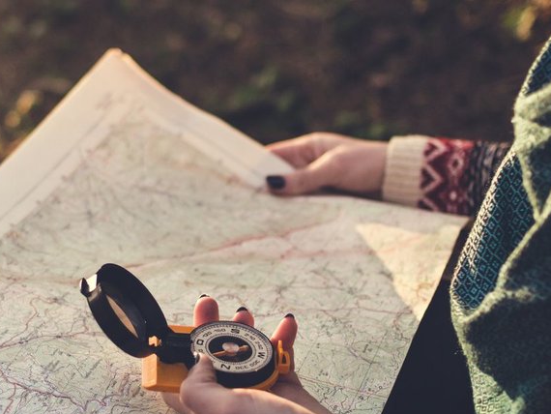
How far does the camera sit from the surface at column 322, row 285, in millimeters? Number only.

783

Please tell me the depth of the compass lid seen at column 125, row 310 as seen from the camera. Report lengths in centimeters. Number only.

69.2

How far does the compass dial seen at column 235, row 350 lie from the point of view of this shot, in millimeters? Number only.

679

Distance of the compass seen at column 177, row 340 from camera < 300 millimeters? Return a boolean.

False

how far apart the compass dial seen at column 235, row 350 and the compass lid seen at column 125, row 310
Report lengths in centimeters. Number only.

6.7

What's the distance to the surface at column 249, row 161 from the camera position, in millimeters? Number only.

898

